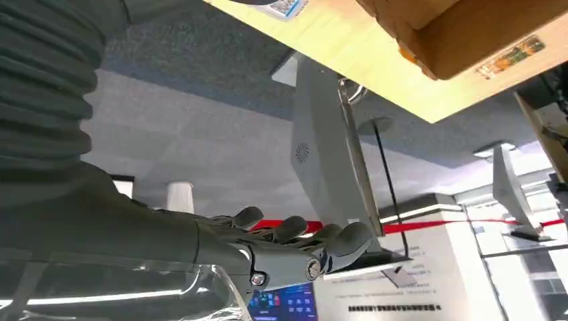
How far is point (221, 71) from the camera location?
4.885 feet

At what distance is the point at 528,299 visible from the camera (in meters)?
4.501

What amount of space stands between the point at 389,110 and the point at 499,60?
171.3 cm

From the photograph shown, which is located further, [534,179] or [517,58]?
[534,179]

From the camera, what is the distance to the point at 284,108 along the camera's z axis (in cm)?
190.3

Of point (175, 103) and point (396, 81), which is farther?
point (175, 103)

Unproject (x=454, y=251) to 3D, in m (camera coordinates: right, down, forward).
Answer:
(2.627, 1.372, 4.445)

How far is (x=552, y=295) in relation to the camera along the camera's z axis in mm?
4334

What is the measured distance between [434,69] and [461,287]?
5097 mm

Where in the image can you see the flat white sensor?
[284, 7]

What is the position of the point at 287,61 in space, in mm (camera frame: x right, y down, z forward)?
(15, -499, 1431)

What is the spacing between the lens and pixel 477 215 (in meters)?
5.282

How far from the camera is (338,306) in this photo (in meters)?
5.539

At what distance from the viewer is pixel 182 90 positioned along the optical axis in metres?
1.585

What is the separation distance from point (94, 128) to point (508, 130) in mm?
3449

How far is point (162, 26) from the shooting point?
1171 millimetres

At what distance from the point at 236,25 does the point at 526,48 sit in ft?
3.444

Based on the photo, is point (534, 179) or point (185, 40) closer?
point (185, 40)
